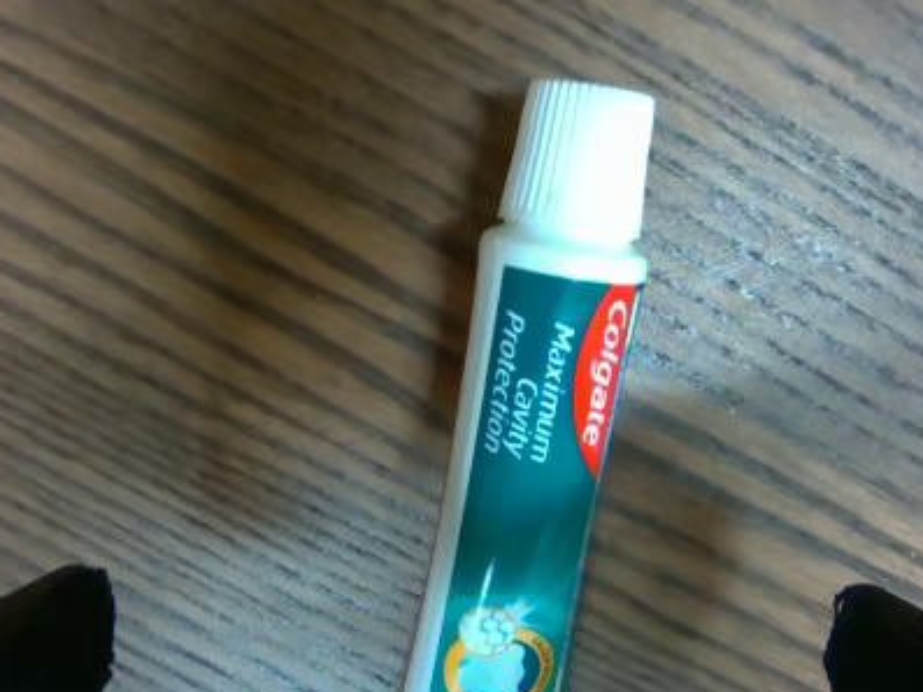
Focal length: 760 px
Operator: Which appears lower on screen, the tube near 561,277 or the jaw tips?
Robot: the jaw tips
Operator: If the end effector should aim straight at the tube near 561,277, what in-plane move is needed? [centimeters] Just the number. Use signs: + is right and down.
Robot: [1.2, -4.0]
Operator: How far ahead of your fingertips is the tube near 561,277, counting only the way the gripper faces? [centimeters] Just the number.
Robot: 1.3
